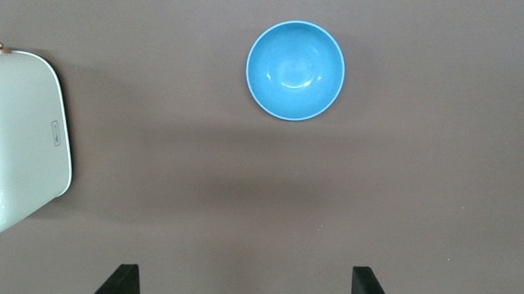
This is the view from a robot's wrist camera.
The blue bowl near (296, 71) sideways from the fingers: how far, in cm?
That's 4.9 cm right.
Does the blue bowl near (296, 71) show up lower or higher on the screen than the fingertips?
In the image, the blue bowl near (296, 71) appears higher than the fingertips.
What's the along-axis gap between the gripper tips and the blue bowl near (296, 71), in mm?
The blue bowl near (296, 71): 384 mm.
